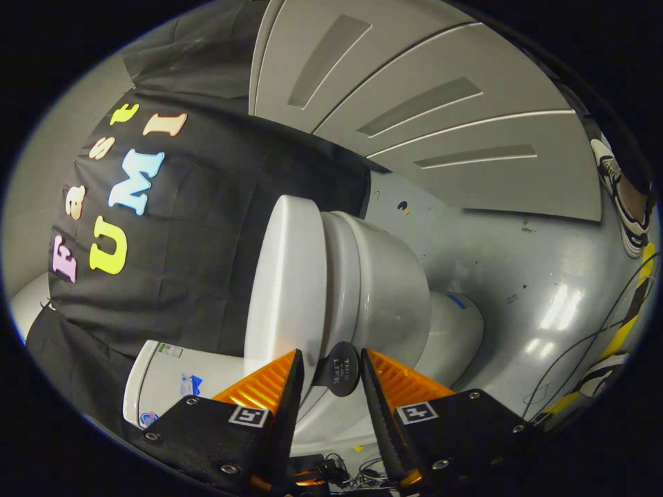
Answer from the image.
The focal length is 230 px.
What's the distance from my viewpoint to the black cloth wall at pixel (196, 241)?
0.882 meters.
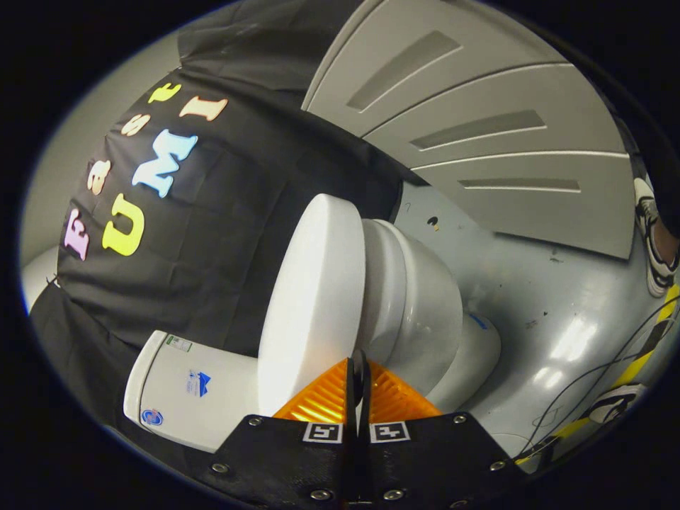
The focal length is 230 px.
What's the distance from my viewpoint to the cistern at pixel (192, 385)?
0.296 meters.
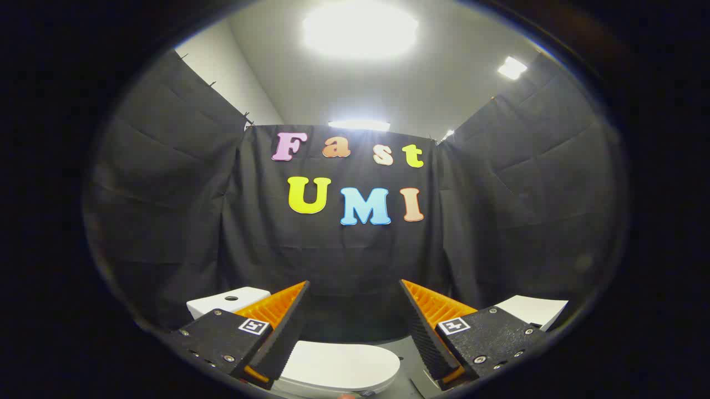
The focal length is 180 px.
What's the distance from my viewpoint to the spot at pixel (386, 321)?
0.991 meters.
